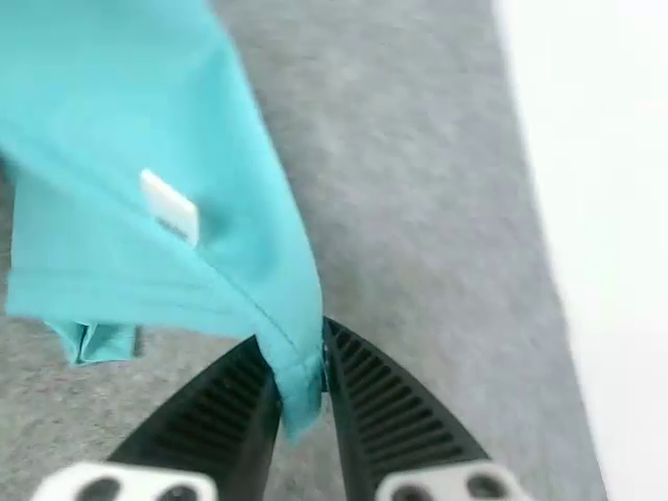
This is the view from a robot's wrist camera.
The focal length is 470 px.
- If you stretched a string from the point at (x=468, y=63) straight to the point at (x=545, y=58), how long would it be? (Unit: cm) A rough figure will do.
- The distance is about 5 cm.
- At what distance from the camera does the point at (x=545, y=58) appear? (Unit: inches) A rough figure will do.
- 13 in from the camera.
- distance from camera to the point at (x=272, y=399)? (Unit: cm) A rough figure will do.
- It's about 11 cm away.
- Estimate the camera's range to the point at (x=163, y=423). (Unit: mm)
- The camera is 87 mm from the point at (x=163, y=423).
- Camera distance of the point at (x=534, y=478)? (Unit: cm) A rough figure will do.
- Approximately 40 cm.
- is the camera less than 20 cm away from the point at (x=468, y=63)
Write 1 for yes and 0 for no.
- 0
